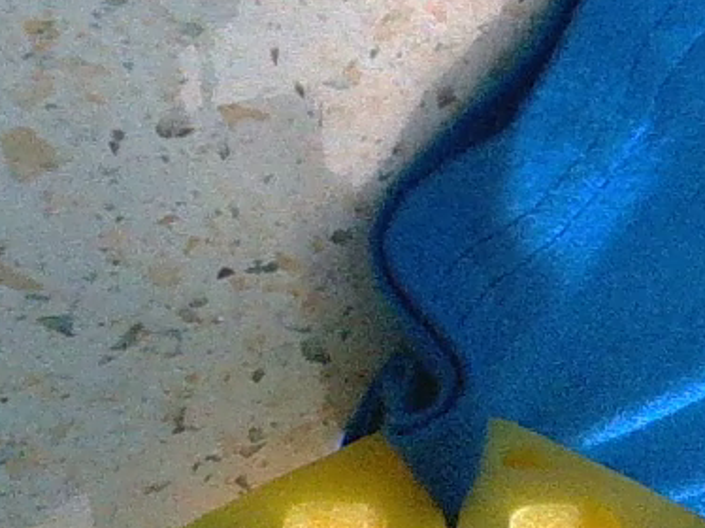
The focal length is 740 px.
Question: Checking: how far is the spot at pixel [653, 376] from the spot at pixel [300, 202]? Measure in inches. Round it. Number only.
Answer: 2

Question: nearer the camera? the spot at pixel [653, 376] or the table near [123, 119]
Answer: table near [123, 119]

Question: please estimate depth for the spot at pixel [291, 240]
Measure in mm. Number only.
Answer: 80

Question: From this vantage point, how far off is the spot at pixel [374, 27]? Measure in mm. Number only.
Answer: 73

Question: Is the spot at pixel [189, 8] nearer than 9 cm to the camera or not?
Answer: yes

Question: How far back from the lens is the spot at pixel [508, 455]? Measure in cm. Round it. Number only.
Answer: 8

